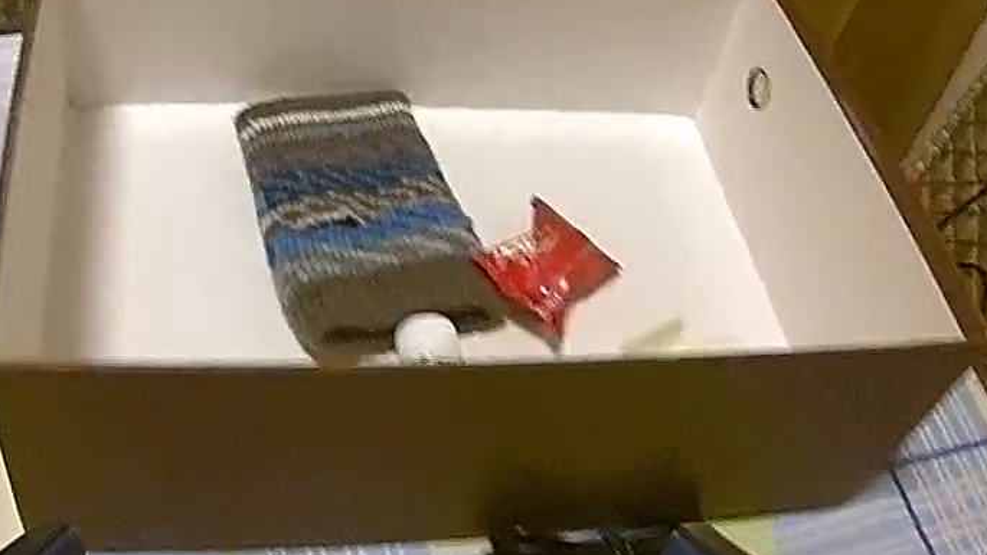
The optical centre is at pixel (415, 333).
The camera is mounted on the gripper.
1. Where would the knitted pouch be in the camera's coordinate system (x right, y down, z forward)? Give x, y, z in centimeters.
(-0.8, -2.7, 47.2)
